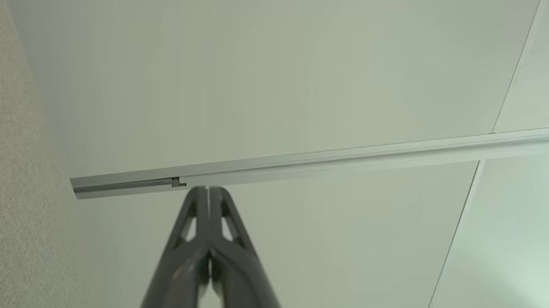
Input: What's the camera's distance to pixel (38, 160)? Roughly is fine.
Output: Approximately 31 centimeters.
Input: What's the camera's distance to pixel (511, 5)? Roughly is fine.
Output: Approximately 70 centimeters.
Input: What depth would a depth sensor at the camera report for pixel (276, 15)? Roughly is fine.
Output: Approximately 62 centimeters.
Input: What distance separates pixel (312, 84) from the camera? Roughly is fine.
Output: Approximately 68 centimeters.
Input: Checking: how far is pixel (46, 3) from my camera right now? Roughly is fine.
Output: Approximately 54 centimeters.
